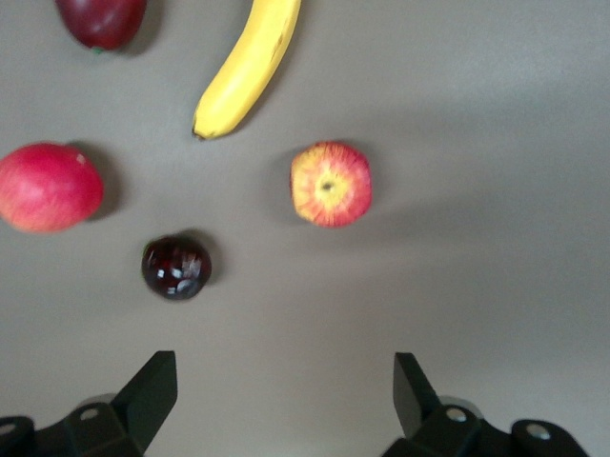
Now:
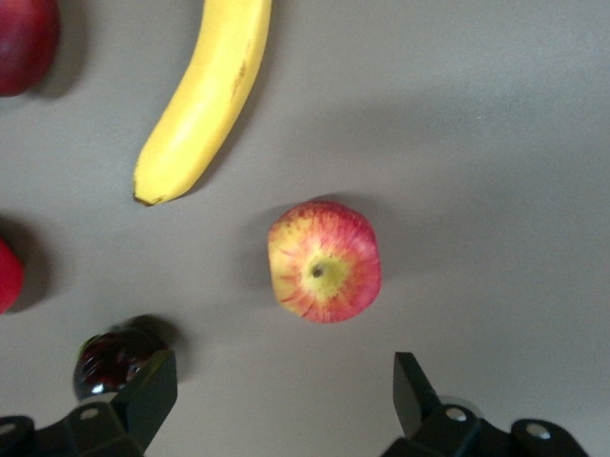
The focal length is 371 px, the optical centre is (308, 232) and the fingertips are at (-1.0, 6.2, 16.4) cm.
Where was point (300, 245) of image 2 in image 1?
[315, 166]
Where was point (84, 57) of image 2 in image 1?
[159, 26]
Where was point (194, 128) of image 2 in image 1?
[243, 79]
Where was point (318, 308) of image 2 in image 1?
[326, 214]
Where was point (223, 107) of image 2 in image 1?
[265, 65]
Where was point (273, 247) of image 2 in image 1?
[295, 168]
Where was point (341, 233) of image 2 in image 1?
[345, 159]
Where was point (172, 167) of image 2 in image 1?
[225, 108]
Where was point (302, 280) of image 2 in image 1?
[315, 191]
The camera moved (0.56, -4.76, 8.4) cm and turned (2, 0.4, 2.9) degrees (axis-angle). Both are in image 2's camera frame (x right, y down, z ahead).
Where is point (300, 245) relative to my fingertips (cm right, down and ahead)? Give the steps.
Same point in image 1: (315, 166)
Lens distortion: small
Without the rotation = (315, 166) rotated by (-2, -0.4, -2.9) degrees = (309, 179)
Disparity in y = 179 - 245 = -66 px
Pixels from centre = 179 - 232 = -53 px
Depth = (focal length · move down - pixels from centre · move ahead) / disparity = (371 · (-4.76) - (-53) · 8.4) / (-66) = (-1765.96 - (-445.2)) / (-66) = -1320.76 / (-66) = 20.0 cm
Right of the camera = (x - centre x) · depth / focal length = (300 - 308) · 20.0 / 371 = -0.4 cm
Down from the camera = (y - centre y) · depth / focal length = (245 - 232) · 20.0 / 371 = 0.7 cm
From the fingertips = (right, down, depth) - fingertips = (-0.4, 0.7, 20.0) - (-1.0, 6.2, 16.4) = (0.6, -5.5, 3.6) cm
Between the fingers? no
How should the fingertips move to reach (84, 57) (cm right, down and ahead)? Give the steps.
Same point in image 1: (159, 26)
Lens distortion: small
Without the rotation = (159, 26) rotated by (-2, -0.4, -2.9) degrees = (149, 50)
Disparity in x = 149 - 84 = 65 px
Pixels from centre = 149 - 308 = -159 px
Depth = (focal length · move right - pixels from centre · move ahead) / disparity = (371 · 0.56 - (-159) · 8.4) / 65 = (207.76 - (-1335.6)) / 65 = 1543.36 / 65 = 23.7 cm
Right of the camera ≈ -14.4 cm
Down from the camera ≈ -11.4 cm
From the fingertips = (right, down, depth) - fingertips = (-14.4, -11.4, 23.7) - (-1.0, 6.2, 16.4) = (-13.4, -17.6, 7.3) cm
Between the fingers? no
